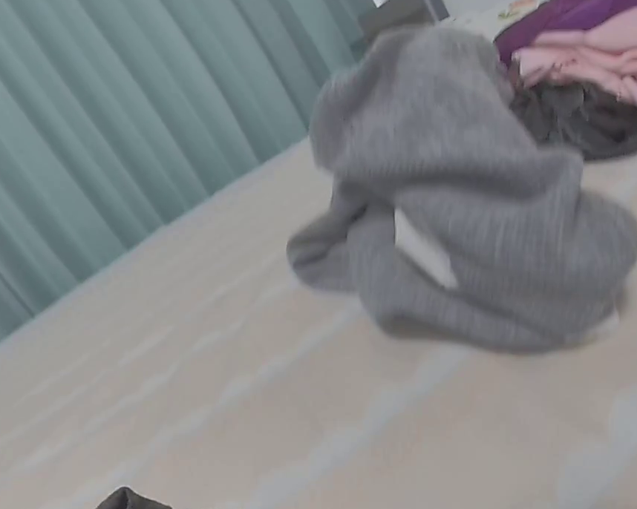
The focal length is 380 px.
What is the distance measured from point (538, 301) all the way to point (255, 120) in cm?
132.0

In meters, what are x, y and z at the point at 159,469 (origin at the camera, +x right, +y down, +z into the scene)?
(-0.078, 0.111, 0.166)

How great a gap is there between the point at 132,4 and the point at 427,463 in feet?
4.786

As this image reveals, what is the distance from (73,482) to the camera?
0.177 meters

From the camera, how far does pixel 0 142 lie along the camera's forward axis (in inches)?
39.16

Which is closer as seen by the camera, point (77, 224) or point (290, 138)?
point (77, 224)

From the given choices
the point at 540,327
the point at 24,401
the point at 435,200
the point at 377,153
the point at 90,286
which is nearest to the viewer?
the point at 540,327

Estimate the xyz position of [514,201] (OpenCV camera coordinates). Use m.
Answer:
(0.074, -0.021, 0.146)

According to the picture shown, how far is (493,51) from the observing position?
10.50 inches

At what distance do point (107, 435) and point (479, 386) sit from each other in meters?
0.225

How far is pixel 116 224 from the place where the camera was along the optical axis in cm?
121.4

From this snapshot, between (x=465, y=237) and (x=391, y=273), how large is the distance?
4.7cm

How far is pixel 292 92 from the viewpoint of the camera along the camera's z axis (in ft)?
4.539

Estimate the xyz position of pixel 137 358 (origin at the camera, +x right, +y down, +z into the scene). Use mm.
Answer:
(-154, 88, 298)

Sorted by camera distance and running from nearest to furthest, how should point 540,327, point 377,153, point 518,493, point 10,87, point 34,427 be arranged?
point 518,493 → point 540,327 → point 377,153 → point 34,427 → point 10,87

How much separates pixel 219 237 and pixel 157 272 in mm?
110

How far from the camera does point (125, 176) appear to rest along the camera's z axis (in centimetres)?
119.2

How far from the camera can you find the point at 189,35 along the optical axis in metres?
1.180

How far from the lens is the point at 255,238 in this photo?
0.447m

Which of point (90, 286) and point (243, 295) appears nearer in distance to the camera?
point (243, 295)

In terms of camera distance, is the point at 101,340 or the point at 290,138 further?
the point at 290,138

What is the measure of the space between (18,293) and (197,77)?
39.51 inches

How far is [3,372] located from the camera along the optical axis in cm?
50.9
